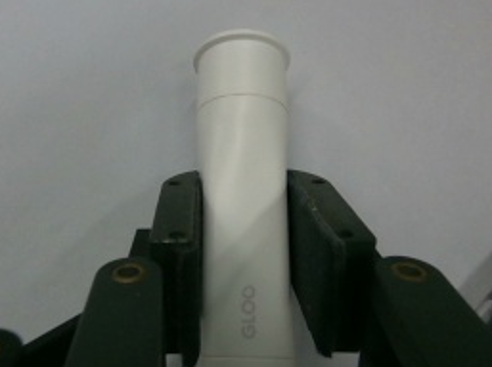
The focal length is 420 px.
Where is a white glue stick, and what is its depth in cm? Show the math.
Position in the image: (244, 169)
Endpoints: (205, 218), (286, 218)
Size in the image = 286 - 205 = 81 px
Real size ≈ 1.6 cm
Depth = focal length · real size / size in the image = 420 · 1.6 / 81 = 8.3 cm
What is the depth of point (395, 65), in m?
0.132
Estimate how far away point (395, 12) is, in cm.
14.0
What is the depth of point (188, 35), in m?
0.138
